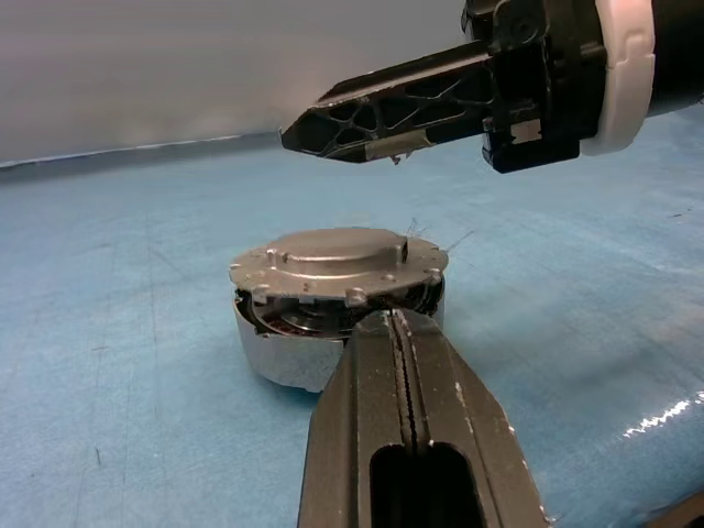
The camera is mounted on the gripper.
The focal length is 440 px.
Query: So which is further, the plain grey lid @ [336, 254] or pixel [2, 295]? Format: JSON
Result: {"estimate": "pixel [2, 295]"}
Query: Does the camera see pixel [417, 413] at a greater distance than pixel [499, 143]? Format: JSON
Result: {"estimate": false}
Query: Tell me how much more distant pixel [608, 332] is than pixel [519, 113]. (Unit: inches) No need to be exact. Format: JSON
Result: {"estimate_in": 5}
